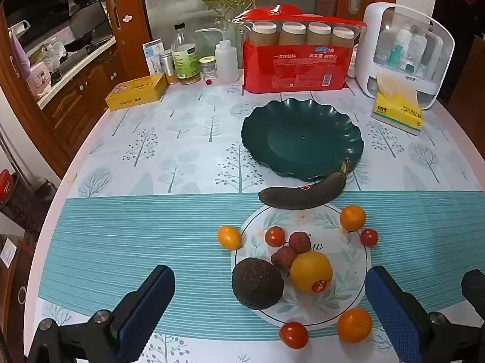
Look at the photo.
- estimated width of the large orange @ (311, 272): 5.3 cm.
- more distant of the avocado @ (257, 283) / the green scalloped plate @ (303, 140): The green scalloped plate.
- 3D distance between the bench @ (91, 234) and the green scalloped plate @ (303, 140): 44.4 cm.
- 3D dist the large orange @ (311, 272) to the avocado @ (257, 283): 6.5 cm.
